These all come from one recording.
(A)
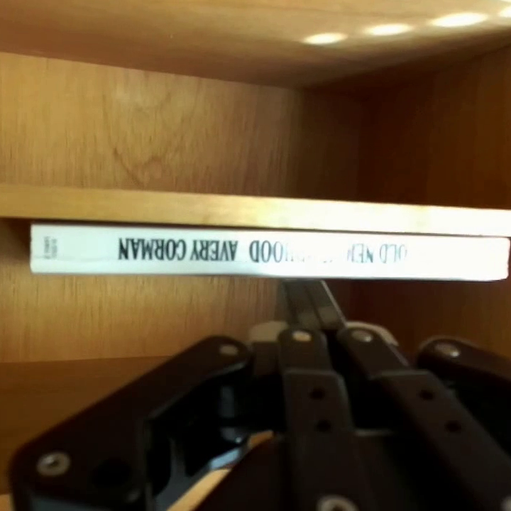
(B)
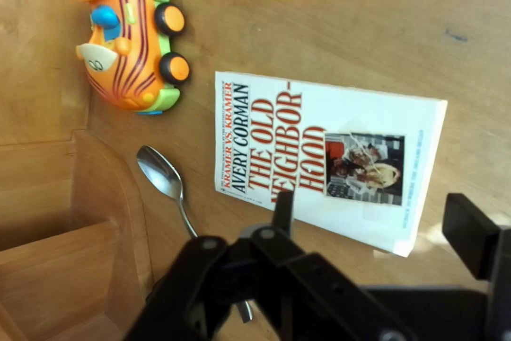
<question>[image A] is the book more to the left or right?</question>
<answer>left</answer>
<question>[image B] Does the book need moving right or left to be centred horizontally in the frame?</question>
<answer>left</answer>
